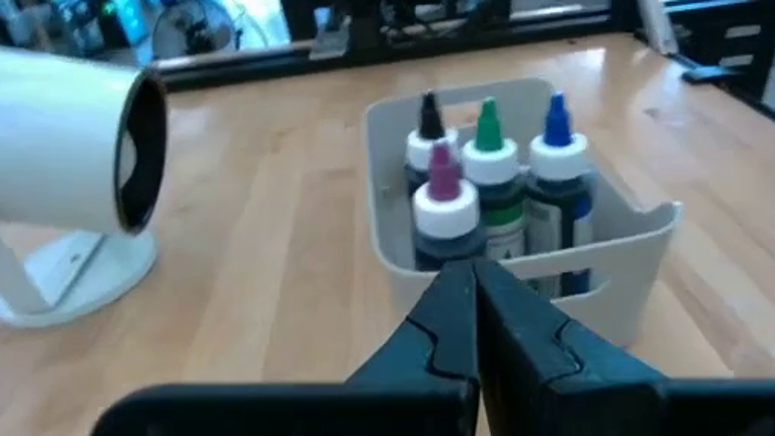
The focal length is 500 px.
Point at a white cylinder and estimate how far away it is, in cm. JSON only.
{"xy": [37, 113], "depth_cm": 26.5}
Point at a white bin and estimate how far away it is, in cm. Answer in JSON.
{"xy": [618, 277], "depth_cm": 22.6}
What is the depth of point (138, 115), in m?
0.34
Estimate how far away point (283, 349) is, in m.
0.28
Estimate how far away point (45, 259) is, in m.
0.36
